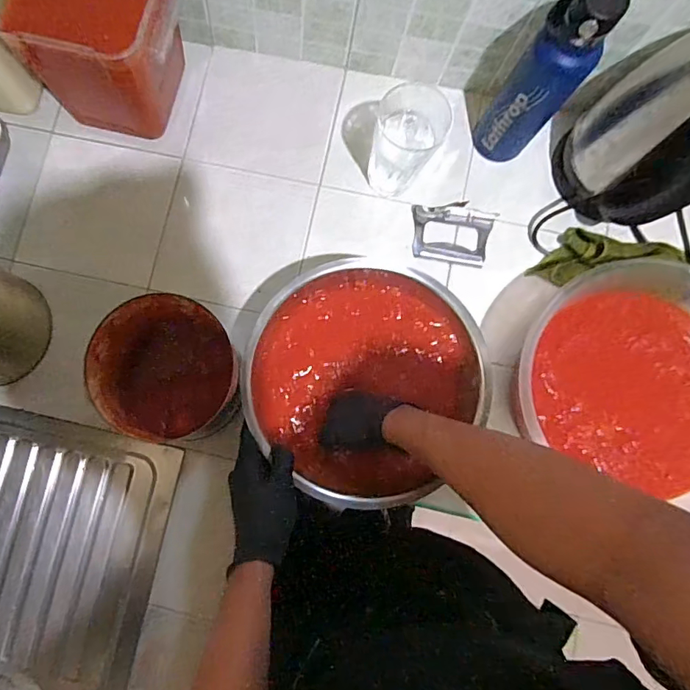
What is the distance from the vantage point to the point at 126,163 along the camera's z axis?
64.7 centimetres

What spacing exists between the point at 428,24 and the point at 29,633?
0.926m

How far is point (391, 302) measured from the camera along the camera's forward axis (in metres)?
0.604

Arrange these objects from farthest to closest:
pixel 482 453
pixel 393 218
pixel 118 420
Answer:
pixel 393 218
pixel 118 420
pixel 482 453

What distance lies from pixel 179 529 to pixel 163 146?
0.532 meters

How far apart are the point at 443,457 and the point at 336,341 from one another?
203 millimetres

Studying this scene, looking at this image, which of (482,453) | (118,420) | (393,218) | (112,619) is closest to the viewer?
(482,453)

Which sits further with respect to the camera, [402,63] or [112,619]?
[402,63]

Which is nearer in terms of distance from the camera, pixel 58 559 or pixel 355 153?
pixel 58 559

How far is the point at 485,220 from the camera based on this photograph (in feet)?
2.300

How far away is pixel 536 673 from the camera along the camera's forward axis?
454 mm

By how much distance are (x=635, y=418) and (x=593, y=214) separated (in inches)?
10.74

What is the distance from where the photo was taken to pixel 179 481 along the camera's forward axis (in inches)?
23.06

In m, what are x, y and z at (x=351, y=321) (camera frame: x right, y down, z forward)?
(0.001, -0.027, 0.600)

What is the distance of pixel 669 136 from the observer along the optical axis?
1.917 ft

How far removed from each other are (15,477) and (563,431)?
0.693 m

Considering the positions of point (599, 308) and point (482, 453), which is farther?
point (599, 308)

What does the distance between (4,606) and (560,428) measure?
2.387ft

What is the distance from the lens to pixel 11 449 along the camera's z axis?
1.850 feet

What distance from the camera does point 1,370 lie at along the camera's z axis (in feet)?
1.855

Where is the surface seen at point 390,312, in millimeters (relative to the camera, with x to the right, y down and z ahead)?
(50, -39, 604)

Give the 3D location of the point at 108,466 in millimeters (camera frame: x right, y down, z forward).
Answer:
(-315, 161, 575)

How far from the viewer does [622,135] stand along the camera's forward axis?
0.621 metres
